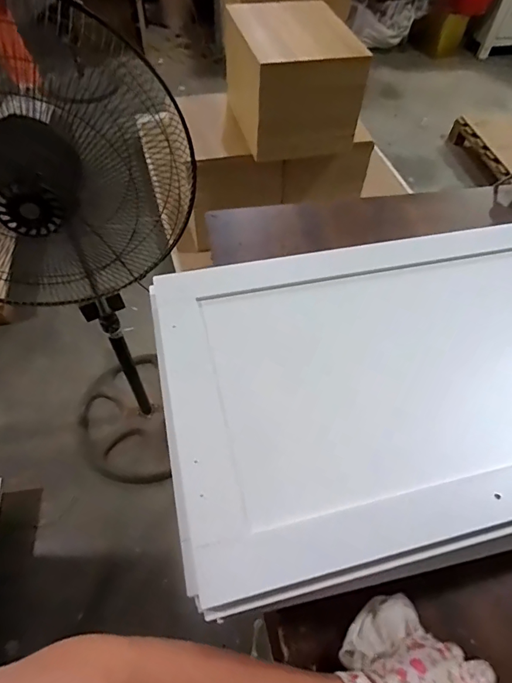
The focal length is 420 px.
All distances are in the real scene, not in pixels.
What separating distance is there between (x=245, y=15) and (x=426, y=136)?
4.598ft

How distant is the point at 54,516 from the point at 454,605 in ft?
3.726

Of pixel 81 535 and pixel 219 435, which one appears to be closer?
pixel 219 435

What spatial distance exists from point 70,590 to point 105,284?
853 mm

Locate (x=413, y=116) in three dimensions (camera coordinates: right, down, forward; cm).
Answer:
(89.3, -127.6, 239.9)

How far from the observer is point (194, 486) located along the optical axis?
389mm

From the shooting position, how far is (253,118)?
128.2cm

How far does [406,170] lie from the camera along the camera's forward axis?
218.6 centimetres

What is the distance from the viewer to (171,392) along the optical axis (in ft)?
1.444

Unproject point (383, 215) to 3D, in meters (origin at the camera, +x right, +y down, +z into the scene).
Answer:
(0.243, -0.239, 0.805)

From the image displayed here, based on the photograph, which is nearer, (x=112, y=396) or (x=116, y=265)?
(x=116, y=265)

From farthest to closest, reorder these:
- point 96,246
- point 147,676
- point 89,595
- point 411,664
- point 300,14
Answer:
point 300,14 → point 89,595 → point 96,246 → point 411,664 → point 147,676

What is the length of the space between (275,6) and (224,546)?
5.004 feet

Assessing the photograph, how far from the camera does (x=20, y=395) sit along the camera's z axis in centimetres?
145.5

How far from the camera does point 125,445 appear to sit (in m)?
1.378

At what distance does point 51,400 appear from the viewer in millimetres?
1446

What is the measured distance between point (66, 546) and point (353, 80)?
5.113ft

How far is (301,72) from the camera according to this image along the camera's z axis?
3.854 ft

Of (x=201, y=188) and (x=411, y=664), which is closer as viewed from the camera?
(x=411, y=664)

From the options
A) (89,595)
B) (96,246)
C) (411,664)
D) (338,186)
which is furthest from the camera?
(338,186)

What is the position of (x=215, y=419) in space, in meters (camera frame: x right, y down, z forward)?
(-0.041, 0.078, 0.425)

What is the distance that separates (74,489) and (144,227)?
0.901 m

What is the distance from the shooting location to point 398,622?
16.65 inches
